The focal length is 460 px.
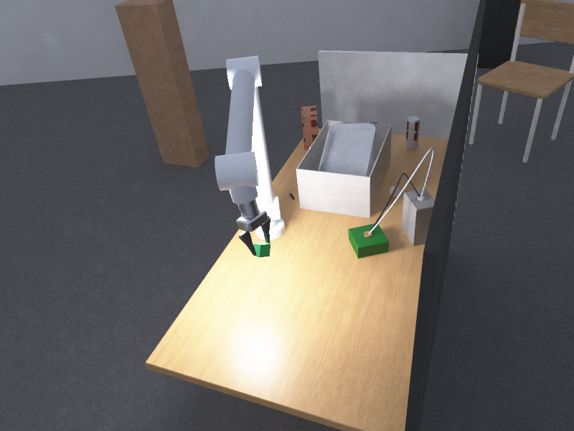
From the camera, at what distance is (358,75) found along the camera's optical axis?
217.7cm

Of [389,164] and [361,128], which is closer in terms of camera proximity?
[361,128]

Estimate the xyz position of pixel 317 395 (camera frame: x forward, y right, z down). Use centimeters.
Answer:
(109.9, 7.3, 43.1)

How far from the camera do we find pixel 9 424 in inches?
72.67

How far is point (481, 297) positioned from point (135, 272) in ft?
5.783

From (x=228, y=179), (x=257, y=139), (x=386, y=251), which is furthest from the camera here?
(x=386, y=251)

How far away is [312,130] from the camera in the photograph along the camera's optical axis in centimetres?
197.5

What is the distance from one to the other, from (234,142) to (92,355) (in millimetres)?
1500

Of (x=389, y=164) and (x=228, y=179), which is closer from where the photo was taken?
(x=228, y=179)

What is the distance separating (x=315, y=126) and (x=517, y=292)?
120.2 centimetres

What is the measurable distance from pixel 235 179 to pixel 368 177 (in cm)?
62.3

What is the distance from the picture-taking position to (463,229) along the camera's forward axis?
248.7cm

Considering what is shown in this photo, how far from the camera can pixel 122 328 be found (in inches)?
85.98

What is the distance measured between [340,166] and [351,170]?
1.86 inches

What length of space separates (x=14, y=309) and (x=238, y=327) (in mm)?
1670

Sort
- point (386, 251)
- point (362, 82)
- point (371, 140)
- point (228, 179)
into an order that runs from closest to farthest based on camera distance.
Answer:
point (228, 179)
point (386, 251)
point (371, 140)
point (362, 82)

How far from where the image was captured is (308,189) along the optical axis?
1.629 meters

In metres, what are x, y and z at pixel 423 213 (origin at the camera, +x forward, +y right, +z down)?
(1.396, 0.417, -0.005)

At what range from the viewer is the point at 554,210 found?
2.535m

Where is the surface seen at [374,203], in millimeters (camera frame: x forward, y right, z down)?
(1668, 320, -43)

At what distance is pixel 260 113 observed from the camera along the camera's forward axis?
132.6 cm

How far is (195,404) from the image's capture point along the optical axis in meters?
1.833
